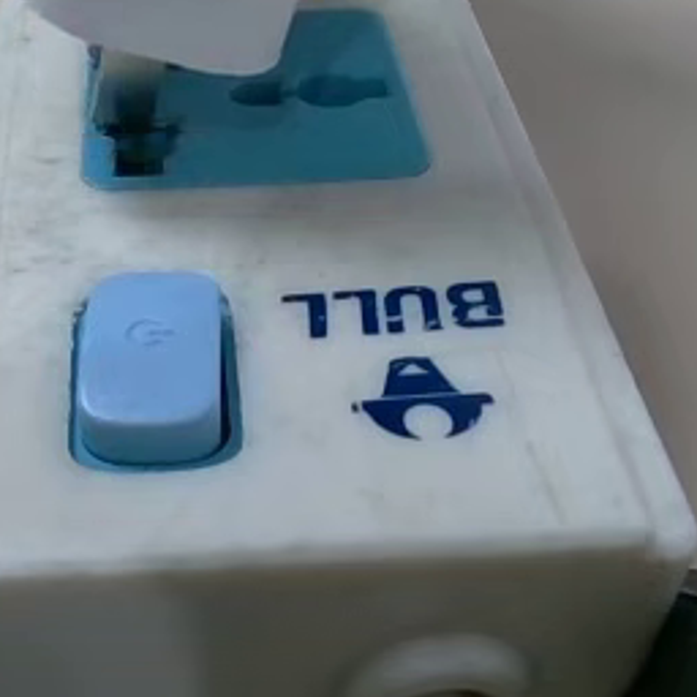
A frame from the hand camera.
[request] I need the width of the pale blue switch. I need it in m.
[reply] 0.011 metres.
